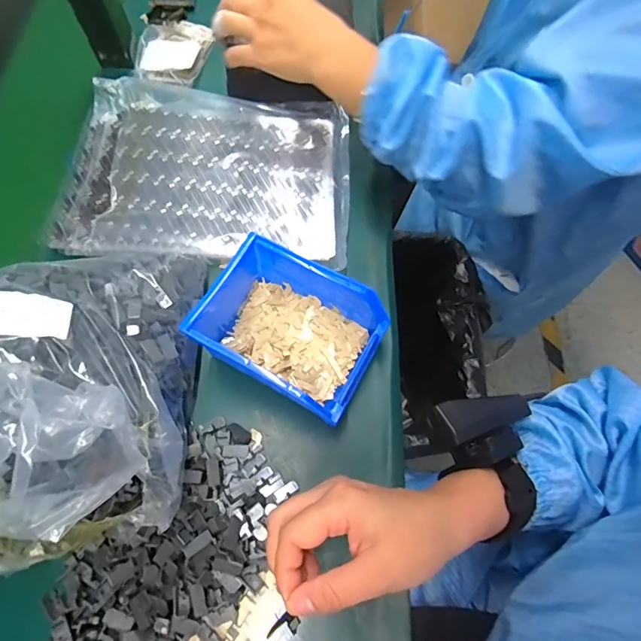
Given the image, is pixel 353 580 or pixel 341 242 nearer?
pixel 353 580

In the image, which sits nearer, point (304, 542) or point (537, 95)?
point (304, 542)

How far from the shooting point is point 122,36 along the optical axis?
1.680ft

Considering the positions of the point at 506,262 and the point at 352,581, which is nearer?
the point at 352,581

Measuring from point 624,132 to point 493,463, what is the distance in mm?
264

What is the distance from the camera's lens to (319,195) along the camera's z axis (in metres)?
0.461

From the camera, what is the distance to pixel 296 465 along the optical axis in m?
0.362

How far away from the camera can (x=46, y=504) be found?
232mm

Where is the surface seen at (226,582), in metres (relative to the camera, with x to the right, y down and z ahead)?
(-0.069, 0.190, 0.315)

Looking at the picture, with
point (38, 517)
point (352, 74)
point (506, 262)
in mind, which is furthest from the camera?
point (506, 262)

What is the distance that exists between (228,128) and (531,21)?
35.1 centimetres

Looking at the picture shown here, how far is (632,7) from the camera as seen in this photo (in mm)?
301

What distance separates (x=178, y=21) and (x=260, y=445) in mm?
575

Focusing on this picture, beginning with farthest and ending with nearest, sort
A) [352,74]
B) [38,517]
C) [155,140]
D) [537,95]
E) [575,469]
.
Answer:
[155,140] > [352,74] > [537,95] > [575,469] > [38,517]

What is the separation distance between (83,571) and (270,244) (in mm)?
285

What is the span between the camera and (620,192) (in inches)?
20.21

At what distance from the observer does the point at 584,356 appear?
3.963 ft

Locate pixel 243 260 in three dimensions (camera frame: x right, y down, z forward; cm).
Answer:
(-7.2, -5.5, 40.2)

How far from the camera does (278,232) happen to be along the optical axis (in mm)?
443

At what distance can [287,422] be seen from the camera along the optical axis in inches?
14.86

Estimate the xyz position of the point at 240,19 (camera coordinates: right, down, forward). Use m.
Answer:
(-0.078, -0.293, 0.423)

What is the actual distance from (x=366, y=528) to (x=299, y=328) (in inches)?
7.44

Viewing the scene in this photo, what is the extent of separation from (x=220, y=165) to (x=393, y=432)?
0.331 m
